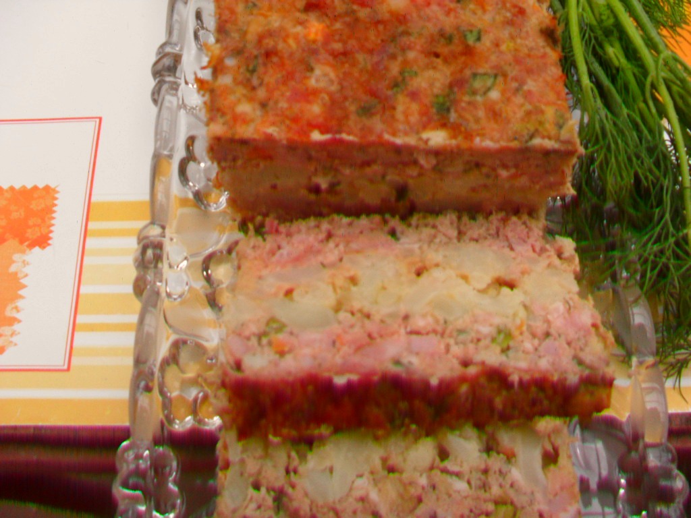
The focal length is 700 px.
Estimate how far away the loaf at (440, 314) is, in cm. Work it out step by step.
Edge pixels: (218, 363), (613, 343)
Real size ≈ 12.3 cm
Size in the image = √((613 - 218)² + (363 - 343)²) = 396 px
Distance from the camera = focal length · real size / size in the image = 700 · 12.3 / 396 = 21.7 cm
